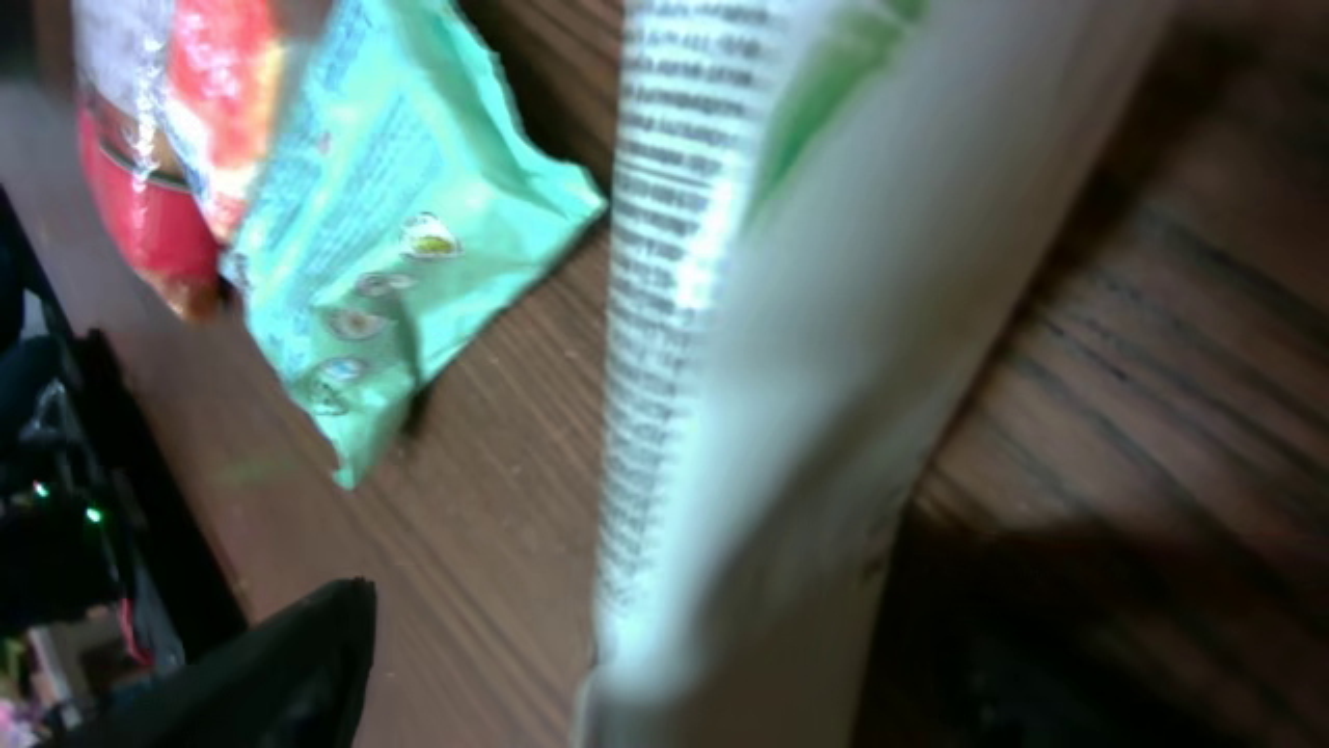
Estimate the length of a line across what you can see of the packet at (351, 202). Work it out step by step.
Actual size: about 6.7 cm
Opposite edges: (279, 137), (484, 322)
Size in pixels = sqrt((484 - 279)^2 + (322 - 137)^2) = 276 px
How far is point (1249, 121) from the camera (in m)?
0.069
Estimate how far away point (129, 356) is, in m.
0.398
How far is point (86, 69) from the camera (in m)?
0.218
